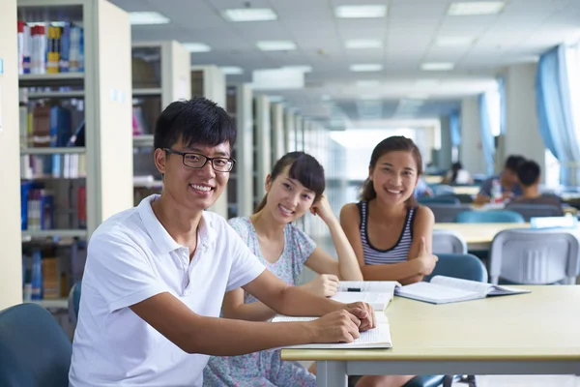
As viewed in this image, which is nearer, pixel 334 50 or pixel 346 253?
pixel 346 253

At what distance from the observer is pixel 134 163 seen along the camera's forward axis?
550 centimetres

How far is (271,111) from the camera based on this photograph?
12.0m

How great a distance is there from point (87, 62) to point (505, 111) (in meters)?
9.86

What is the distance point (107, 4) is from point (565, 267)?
288 centimetres

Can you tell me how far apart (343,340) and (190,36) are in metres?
8.10

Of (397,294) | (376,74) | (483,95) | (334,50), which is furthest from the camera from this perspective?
(483,95)

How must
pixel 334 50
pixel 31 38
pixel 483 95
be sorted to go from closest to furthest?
pixel 31 38 < pixel 334 50 < pixel 483 95

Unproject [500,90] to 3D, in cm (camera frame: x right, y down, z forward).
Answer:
(404, -198, 1309)

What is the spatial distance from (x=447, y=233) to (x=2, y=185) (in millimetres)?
2011

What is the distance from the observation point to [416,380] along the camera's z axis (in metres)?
2.02

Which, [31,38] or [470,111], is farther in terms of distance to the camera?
[470,111]

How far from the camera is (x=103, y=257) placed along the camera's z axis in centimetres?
143

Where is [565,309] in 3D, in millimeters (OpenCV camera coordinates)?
(767, 321, 1894)

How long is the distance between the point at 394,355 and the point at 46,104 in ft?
10.7

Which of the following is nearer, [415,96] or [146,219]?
[146,219]

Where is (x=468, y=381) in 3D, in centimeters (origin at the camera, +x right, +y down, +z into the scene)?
(83, 87, 316)

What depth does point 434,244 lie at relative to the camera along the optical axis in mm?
3348

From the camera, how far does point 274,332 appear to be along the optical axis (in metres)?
1.44

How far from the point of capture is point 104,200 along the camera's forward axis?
12.6 ft

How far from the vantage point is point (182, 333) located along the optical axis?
4.61 feet

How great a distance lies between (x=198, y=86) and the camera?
22.4ft

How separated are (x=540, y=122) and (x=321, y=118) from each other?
3.52 metres
